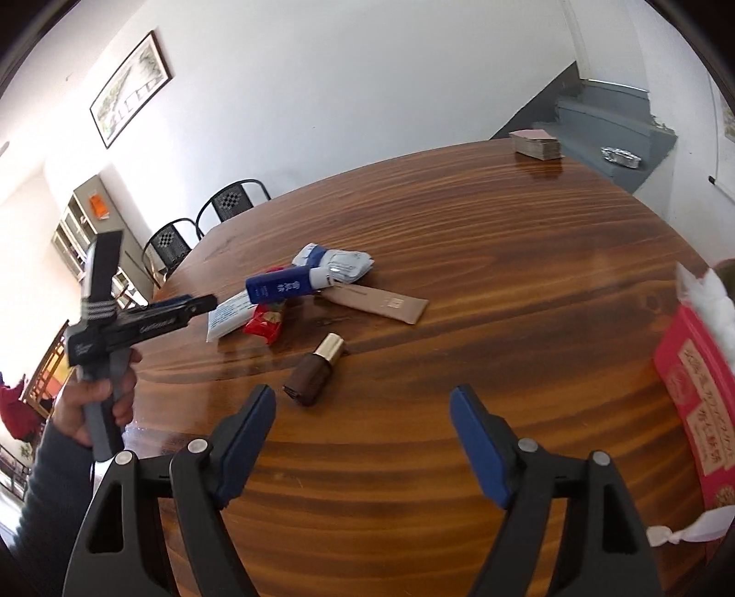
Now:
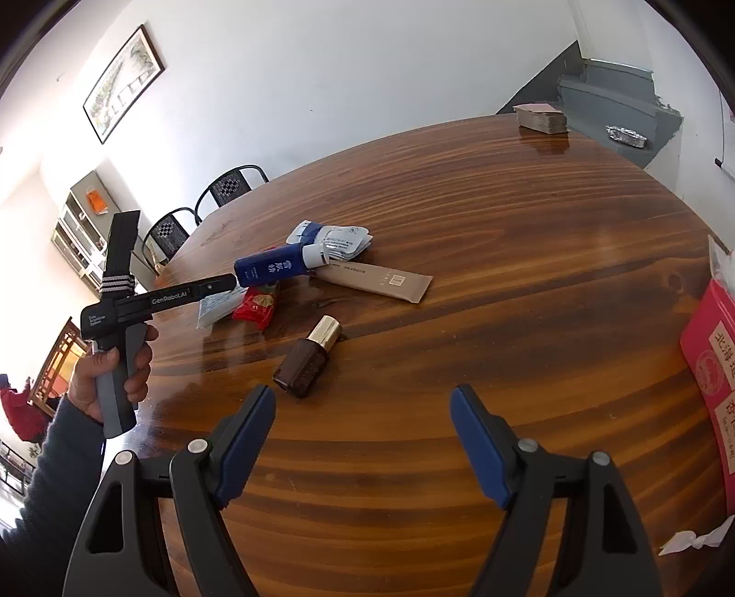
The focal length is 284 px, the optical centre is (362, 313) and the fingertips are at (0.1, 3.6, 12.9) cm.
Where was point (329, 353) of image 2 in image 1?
[334, 366]
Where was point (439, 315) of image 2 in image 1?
[433, 334]
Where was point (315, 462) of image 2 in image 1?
[320, 462]
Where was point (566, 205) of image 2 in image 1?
[554, 233]
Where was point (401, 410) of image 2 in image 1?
[397, 417]
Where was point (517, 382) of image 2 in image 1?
[500, 393]
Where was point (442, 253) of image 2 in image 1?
[436, 278]
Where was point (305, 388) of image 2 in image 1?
[312, 397]
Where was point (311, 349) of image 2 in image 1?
[318, 362]
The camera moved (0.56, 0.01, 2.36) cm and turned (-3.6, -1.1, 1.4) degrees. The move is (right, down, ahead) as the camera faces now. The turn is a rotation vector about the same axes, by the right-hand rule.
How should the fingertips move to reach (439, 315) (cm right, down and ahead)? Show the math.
Same point in image 1: (433, 334)
Lens distortion: small
Without the rotation = (433, 334) rotated by (3.6, 1.1, -1.4) degrees = (439, 314)
Parallax in y = 314 - 315 = -1 px, too small to triangulate
Estimated depth: about 18.8 cm
Right of the camera: about 5.3 cm
Down from the camera: about 0.1 cm
From the fingertips = (right, down, depth) - fingertips = (5.3, 0.1, 18.8) - (0.1, 3.6, 12.9) = (5.2, -3.5, 5.9) cm
Would the fingertips close on that exact spot? no
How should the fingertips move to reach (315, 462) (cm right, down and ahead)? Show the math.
Same point in image 1: (320, 462)
Lens distortion: too large to triangulate
Estimated depth: about 14.8 cm
Right of the camera: about -2.7 cm
Down from the camera: about 8.7 cm
From the fingertips = (right, down, depth) - fingertips = (-2.7, 8.7, 14.8) - (0.1, 3.6, 12.9) = (-2.8, 5.1, 1.9) cm
Would the fingertips close on that exact spot? no
